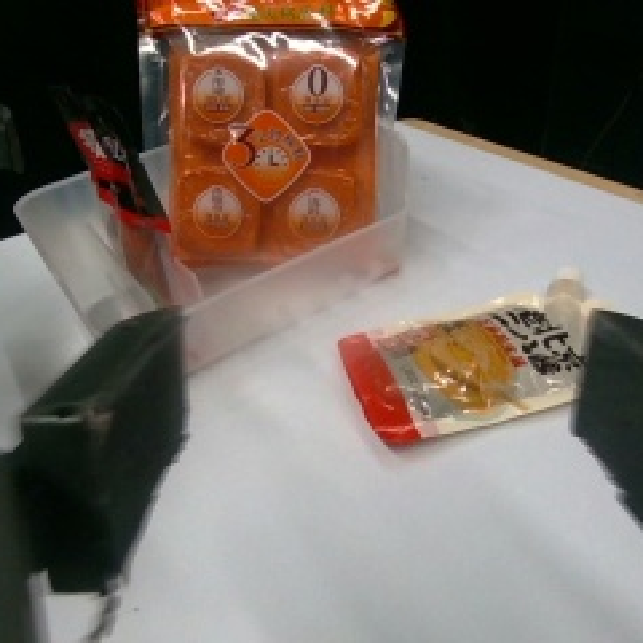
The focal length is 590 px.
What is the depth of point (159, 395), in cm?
8.5
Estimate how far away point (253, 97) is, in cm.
39.3
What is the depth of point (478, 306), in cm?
37.2
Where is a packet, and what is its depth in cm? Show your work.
Position in the image: (271, 73)
Endpoints: (146, 133), (381, 133)
Apparent size = 381 - 146 = 235 px
Actual size ≈ 16.7 cm
Depth = focal length · actual size / apparent size = 590 · 16.7 / 235 = 41.9 cm
